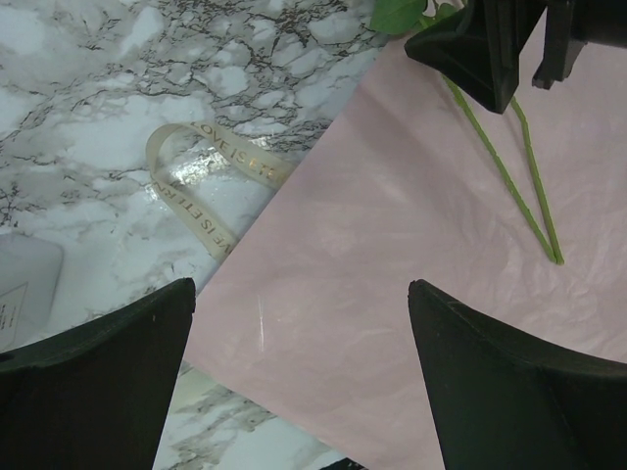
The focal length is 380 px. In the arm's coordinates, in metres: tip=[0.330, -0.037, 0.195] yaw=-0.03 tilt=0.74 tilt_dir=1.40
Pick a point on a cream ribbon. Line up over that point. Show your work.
Cream ribbon: at (256, 162)
Spot straight below the gripper: (282, 235)
Error right in the picture ~ -0.020 m
Error up in the picture ~ 0.058 m
Picture right, in the arm's axes = (cos(yaw), sin(yaw)) = (cos(-0.03), sin(-0.03)) = (1.000, -0.030)
Picture up, in the arm's axes = (-sin(yaw), cos(yaw)) = (0.030, 1.000)
Move = error right * picture right + error up * picture up = -0.020 * (1.000, -0.030) + 0.058 * (0.030, 1.000) = (-0.018, 0.059) m
Goal = tip + move = (0.330, -0.037) + (-0.018, 0.059) = (0.312, 0.022) m
Distance to move = sqrt((-0.018)**2 + 0.059**2) = 0.062 m
Lined up already (within 0.02 m)? 0.062 >= 0.02, so no
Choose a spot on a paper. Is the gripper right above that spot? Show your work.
Paper: at (399, 200)
Spot straight below the gripper: (282, 235)
Error right in the picture ~ 0.099 m
Error up in the picture ~ 0.027 m
Picture right, in the arm's axes = (cos(yaw), sin(yaw)) = (cos(-0.03), sin(-0.03)) = (1.000, -0.030)
Picture up, in the arm's axes = (-sin(yaw), cos(yaw)) = (0.030, 1.000)
Move = error right * picture right + error up * picture up = 0.099 * (1.000, -0.030) + 0.027 * (0.030, 1.000) = (0.100, 0.024) m
Goal = tip + move = (0.330, -0.037) + (0.100, 0.024) = (0.430, -0.013) m
Distance to move = sqrt(0.100**2 + 0.024**2) = 0.103 m
Lined up (within 0.02 m)? 0.103 >= 0.02, so no
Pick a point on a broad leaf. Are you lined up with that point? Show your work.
Broad leaf: at (395, 17)
Spot straight below the gripper: (282, 235)
Error right in the picture ~ 0.080 m
Error up in the picture ~ 0.157 m
Picture right, in the arm's axes = (cos(yaw), sin(yaw)) = (cos(-0.03), sin(-0.03)) = (1.000, -0.030)
Picture up, in the arm's axes = (-sin(yaw), cos(yaw)) = (0.030, 1.000)
Move = error right * picture right + error up * picture up = 0.080 * (1.000, -0.030) + 0.157 * (0.030, 1.000) = (0.085, 0.155) m
Goal = tip + move = (0.330, -0.037) + (0.085, 0.155) = (0.415, 0.118) m
Distance to move = sqrt(0.085**2 + 0.155**2) = 0.177 m
Lined up (within 0.02 m)? 0.177 >= 0.02, so no
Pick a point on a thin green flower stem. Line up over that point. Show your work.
Thin green flower stem: at (519, 112)
Spot straight below the gripper: (282, 235)
Error right in the picture ~ 0.203 m
Error up in the picture ~ 0.101 m
Picture right, in the arm's axes = (cos(yaw), sin(yaw)) = (cos(-0.03), sin(-0.03)) = (1.000, -0.030)
Picture up, in the arm's axes = (-sin(yaw), cos(yaw)) = (0.030, 1.000)
Move = error right * picture right + error up * picture up = 0.203 * (1.000, -0.030) + 0.101 * (0.030, 1.000) = (0.206, 0.095) m
Goal = tip + move = (0.330, -0.037) + (0.206, 0.095) = (0.536, 0.058) m
Distance to move = sqrt(0.206**2 + 0.095**2) = 0.227 m
Lined up already (within 0.02 m)? 0.227 >= 0.02, so no
